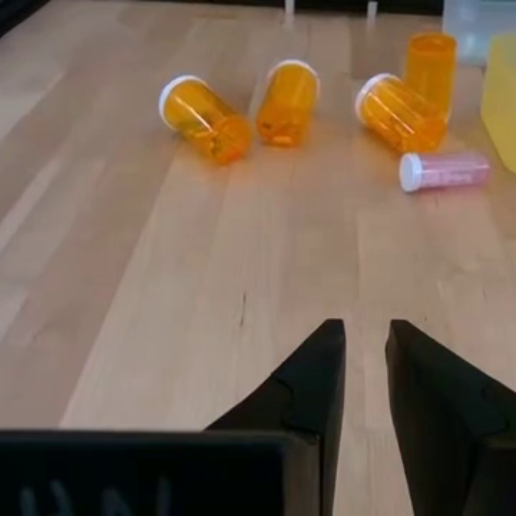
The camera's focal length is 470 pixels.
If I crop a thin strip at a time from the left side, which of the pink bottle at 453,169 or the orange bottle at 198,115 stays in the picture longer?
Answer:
the pink bottle
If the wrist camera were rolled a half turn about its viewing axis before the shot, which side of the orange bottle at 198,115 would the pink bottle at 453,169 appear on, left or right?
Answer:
left
